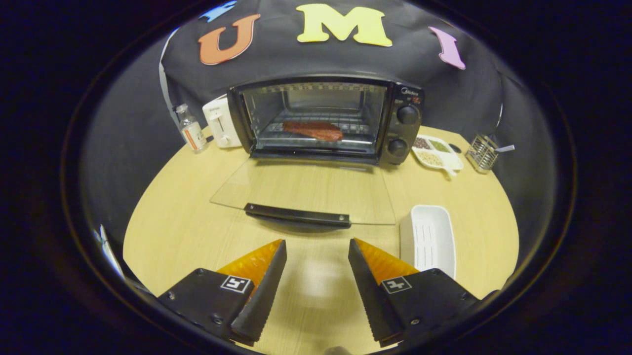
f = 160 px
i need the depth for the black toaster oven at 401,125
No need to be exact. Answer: Approximately 23 centimetres.
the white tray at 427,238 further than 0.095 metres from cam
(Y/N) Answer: Y
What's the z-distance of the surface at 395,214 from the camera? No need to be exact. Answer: 23 centimetres from the camera.
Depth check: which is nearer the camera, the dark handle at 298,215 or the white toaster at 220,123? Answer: The dark handle is nearer the lens.
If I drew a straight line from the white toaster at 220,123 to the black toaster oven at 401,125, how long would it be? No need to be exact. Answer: Close to 40 centimetres.
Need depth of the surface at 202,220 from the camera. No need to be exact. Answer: Estimated at 22 centimetres.
